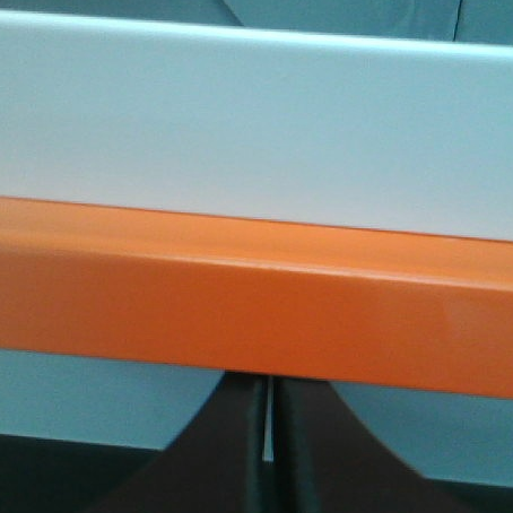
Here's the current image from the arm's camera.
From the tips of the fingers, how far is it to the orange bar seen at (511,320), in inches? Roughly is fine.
Roughly 2 inches.
